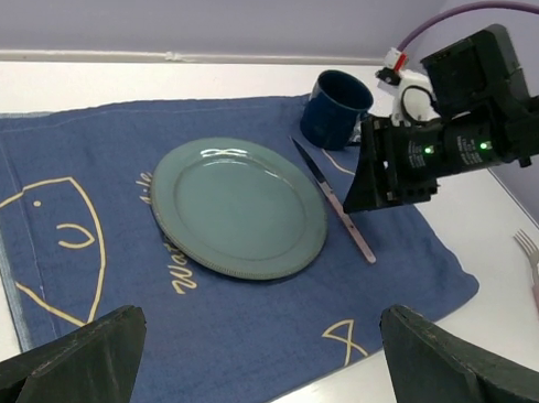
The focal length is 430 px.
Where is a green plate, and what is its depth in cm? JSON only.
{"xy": [244, 213], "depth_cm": 52.4}
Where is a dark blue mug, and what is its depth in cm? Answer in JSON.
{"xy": [338, 102], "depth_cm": 66.1}
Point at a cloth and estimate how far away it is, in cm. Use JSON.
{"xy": [82, 248], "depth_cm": 42.7}
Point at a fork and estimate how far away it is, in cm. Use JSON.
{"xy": [523, 238], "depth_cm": 71.0}
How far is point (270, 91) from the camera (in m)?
0.699
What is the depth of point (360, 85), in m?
0.644
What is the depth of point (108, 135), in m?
0.508
